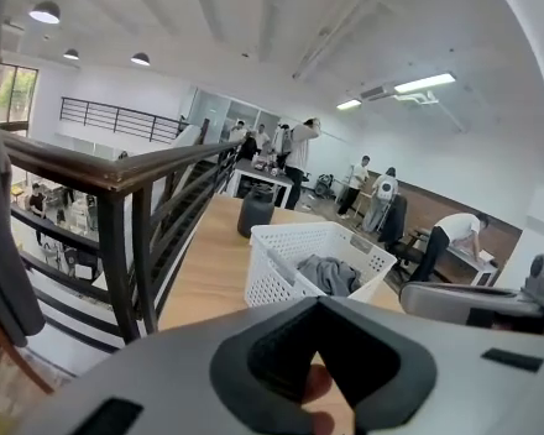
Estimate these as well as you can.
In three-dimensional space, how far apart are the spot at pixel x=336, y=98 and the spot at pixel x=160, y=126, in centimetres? 534.7 cm
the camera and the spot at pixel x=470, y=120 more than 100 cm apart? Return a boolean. true
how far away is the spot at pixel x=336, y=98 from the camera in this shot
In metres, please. 4.968 m
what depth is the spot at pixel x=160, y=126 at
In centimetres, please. 489.8 cm
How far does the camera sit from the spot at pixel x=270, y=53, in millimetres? 3926 mm
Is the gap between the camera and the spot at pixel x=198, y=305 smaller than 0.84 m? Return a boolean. true
